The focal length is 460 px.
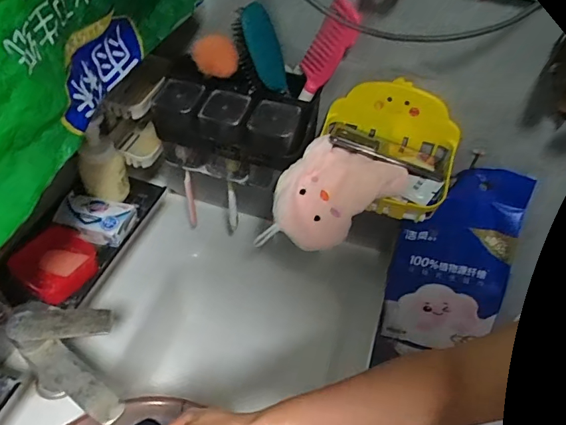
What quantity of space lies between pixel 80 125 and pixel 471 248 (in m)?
0.601

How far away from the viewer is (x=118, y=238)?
0.649 metres

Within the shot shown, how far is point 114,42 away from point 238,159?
0.742ft

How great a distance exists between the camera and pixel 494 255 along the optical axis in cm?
73.4

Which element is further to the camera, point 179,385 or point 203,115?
point 179,385

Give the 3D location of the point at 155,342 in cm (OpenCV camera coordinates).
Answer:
(-21.5, 21.9, 77.4)

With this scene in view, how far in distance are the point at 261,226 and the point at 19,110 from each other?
0.606m

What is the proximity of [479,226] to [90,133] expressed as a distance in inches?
23.56

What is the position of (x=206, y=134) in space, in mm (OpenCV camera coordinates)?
(-104, -106, 627)

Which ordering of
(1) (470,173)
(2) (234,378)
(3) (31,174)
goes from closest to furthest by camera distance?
(3) (31,174)
(1) (470,173)
(2) (234,378)

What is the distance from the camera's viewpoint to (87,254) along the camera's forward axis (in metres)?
0.627

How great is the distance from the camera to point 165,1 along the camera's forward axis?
21.00 inches

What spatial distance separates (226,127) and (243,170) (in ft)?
0.298

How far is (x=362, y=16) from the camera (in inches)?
23.75

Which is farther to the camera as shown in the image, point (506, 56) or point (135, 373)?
point (135, 373)

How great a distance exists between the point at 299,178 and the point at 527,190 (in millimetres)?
353

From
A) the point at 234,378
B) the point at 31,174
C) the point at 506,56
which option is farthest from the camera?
the point at 234,378

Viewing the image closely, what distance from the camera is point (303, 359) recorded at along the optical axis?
812mm

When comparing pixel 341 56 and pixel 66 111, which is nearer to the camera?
pixel 66 111

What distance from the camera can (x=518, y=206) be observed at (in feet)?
2.302

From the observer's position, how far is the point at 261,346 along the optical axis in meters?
0.845

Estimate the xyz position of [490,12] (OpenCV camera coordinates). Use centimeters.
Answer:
(25.5, -24.6, 56.5)

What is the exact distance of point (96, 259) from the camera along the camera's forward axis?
63.1 cm
